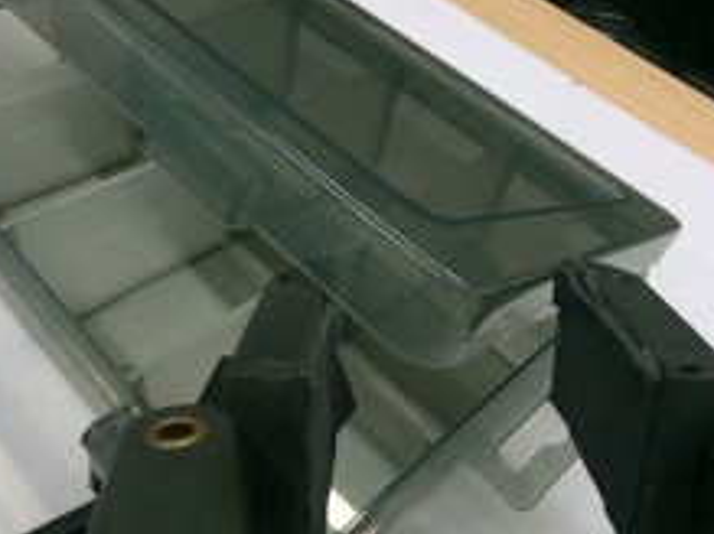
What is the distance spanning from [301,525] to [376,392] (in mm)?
121

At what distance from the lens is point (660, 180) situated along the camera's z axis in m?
0.282

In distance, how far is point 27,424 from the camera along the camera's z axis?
17.0 centimetres

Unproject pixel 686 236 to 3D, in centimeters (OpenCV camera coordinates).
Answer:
(12.4, -1.2, 26.0)

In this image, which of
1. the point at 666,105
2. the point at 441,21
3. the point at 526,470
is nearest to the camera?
the point at 526,470

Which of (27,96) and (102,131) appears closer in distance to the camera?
(27,96)

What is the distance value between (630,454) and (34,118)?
185 millimetres

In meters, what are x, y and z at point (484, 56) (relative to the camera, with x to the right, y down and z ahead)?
(0.059, -0.097, 0.326)

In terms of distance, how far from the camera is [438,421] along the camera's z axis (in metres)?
0.185

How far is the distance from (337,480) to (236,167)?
0.322 ft

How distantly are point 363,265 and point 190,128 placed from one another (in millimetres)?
38

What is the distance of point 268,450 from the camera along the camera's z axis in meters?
0.069

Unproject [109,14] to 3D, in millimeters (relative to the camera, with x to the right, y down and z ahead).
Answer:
(-43, -44, 127)

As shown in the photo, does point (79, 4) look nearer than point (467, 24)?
Yes

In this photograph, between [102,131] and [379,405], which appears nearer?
[379,405]

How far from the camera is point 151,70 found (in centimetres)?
11.7

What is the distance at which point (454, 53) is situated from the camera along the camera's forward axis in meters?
0.323

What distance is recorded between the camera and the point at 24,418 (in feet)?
0.562

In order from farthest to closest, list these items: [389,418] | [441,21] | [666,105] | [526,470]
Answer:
[666,105] → [441,21] → [389,418] → [526,470]

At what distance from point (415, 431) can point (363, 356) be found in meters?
0.025

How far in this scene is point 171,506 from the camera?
0.056 metres

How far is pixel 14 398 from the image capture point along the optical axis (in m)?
0.174
